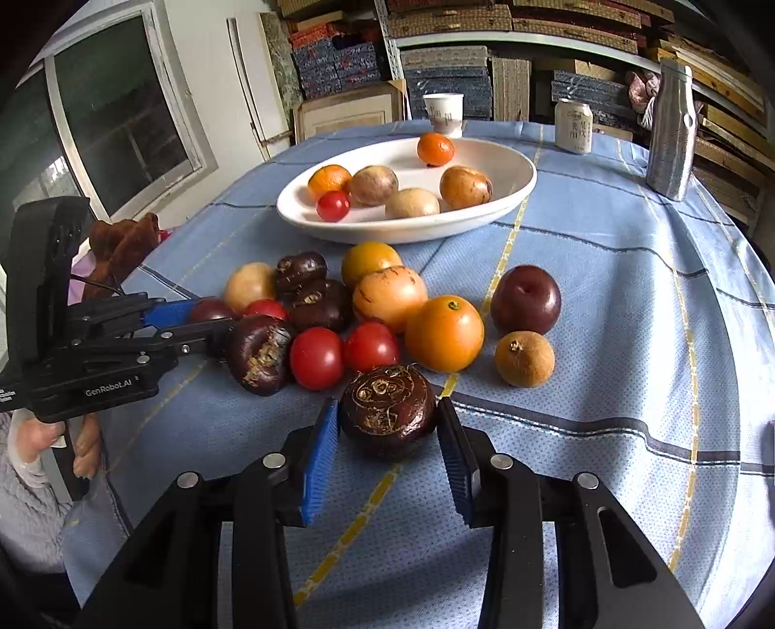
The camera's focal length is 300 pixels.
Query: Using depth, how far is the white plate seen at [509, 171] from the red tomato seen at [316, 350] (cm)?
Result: That's roughly 26.3 centimetres.
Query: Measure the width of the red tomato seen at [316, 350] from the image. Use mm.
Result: My estimate is 26 millimetres.
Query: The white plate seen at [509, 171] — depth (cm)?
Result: Depth: 25.9 centimetres.
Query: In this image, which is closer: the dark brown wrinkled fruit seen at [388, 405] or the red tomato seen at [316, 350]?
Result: That would be the dark brown wrinkled fruit.
